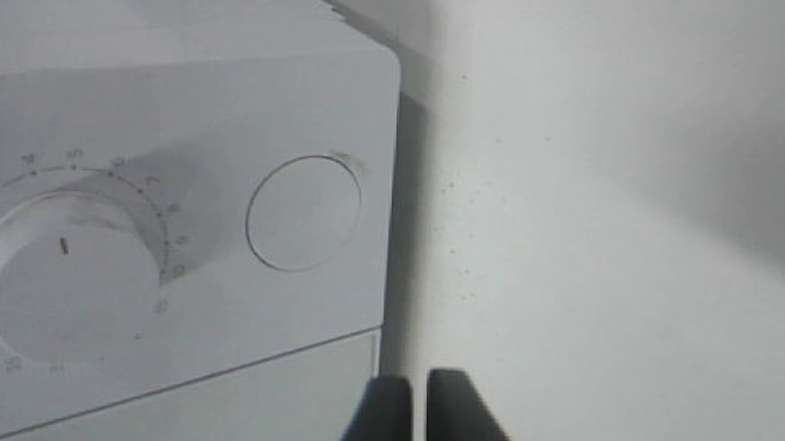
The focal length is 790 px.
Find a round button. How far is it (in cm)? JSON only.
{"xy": [67, 268], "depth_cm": 17.6}
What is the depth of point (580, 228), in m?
0.190
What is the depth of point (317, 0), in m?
0.264
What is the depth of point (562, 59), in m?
0.189
